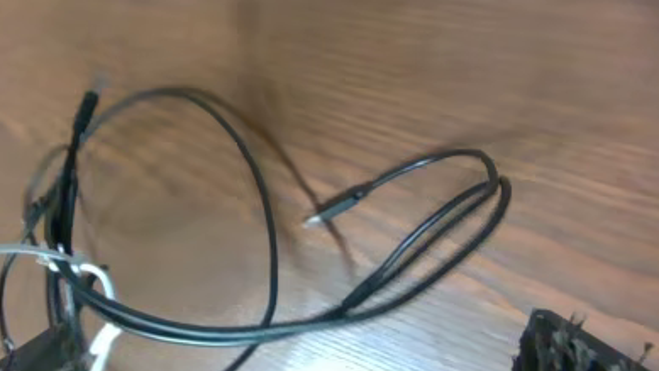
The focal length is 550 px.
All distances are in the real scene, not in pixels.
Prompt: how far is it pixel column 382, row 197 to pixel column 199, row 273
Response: 15.2 cm

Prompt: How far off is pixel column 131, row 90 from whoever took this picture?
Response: 45.0 cm

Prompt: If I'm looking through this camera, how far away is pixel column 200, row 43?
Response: 42.9 cm

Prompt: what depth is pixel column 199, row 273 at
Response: 41.0 cm

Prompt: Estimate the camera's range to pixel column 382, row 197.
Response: 36.4 cm

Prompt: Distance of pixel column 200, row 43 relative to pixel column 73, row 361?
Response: 37.4 cm

